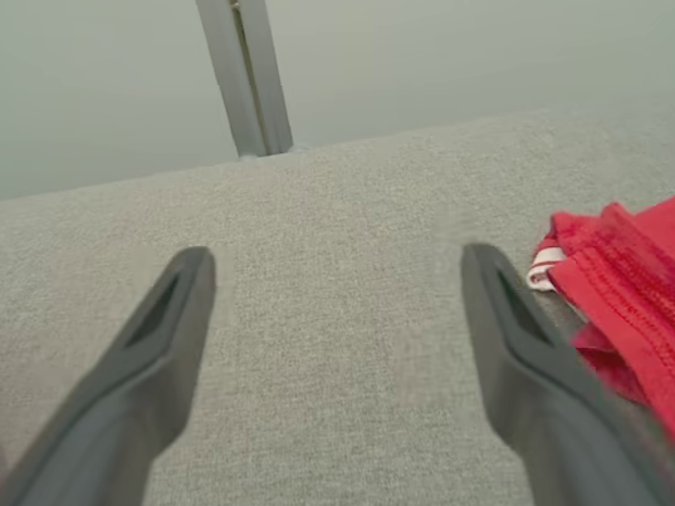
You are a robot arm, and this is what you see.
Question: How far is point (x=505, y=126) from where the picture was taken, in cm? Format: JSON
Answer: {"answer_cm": 45.9}

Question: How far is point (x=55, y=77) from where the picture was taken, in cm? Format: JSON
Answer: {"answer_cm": 71.1}

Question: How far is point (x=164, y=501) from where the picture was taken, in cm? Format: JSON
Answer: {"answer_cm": 22.9}

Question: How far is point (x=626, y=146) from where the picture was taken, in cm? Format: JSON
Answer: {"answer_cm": 39.9}

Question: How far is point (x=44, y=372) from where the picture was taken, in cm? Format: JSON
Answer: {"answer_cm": 29.0}

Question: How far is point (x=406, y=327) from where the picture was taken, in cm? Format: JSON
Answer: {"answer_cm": 28.3}

